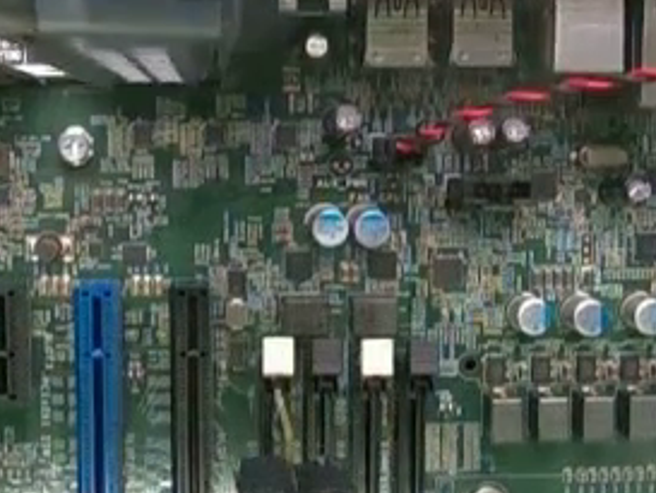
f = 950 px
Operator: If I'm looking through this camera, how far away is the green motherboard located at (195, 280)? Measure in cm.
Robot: ~20.9 cm
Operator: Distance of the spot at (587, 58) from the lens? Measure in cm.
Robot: ~18.8 cm
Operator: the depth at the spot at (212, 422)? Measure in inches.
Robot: ~8.5 in
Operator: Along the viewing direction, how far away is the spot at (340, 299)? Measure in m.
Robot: ~0.216 m
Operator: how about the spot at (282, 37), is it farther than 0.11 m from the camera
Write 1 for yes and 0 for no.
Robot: 1
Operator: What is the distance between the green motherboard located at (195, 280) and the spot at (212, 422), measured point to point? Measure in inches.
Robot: ~1.3 in
